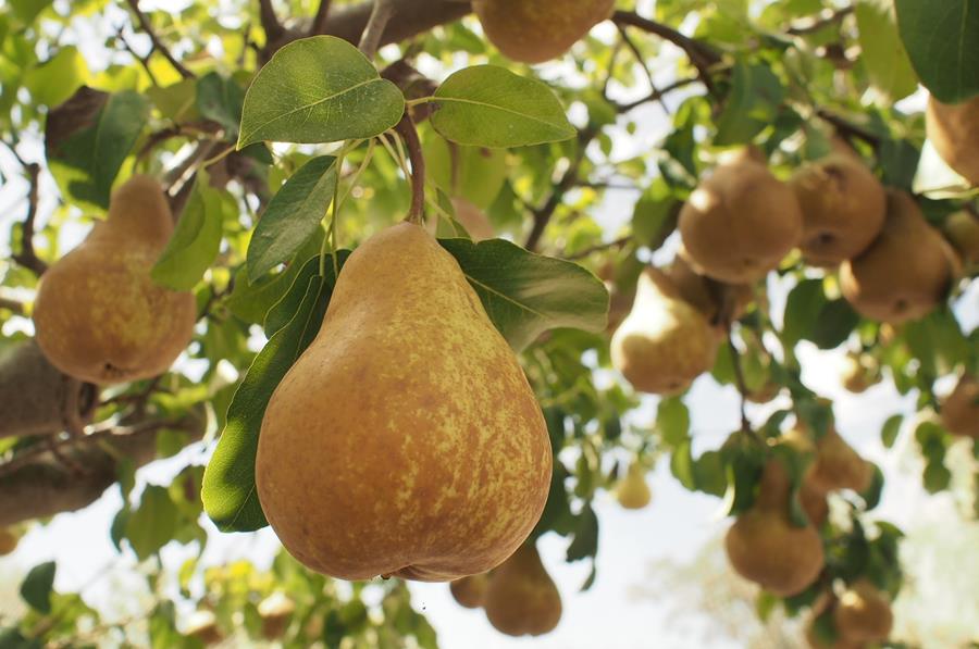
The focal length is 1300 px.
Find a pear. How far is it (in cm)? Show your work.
Location: (403, 425)
Edge pixels: (399, 575), (409, 223)
Apparent span = √((409 - 399)² + (575 - 223)²) = 352 px
True span ≈ 9.0 cm
Distance from the camera = focal length × true span / apparent span = 1300 × 9.0 / 352 = 33.2 cm
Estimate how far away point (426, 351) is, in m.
0.34
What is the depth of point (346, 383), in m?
0.33
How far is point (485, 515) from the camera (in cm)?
32.8
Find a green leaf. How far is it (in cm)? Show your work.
Location: (253, 401)
Edge pixels: (217, 523), (319, 260)
Apparent span = √((319 - 217)² + (523 - 260)²) = 282 px
True span ≈ 8.2 cm
Distance from the camera = focal length × true span / apparent span = 1300 × 8.2 / 282 = 37.8 cm
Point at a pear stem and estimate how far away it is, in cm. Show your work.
Location: (416, 169)
Edge pixels: (407, 111), (420, 224)
Apparent span = √((420 - 407)² + (224 - 111)²) = 114 px
True span ≈ 3.5 cm
Distance from the camera = focal length × true span / apparent span = 1300 × 3.5 / 114 = 39.9 cm
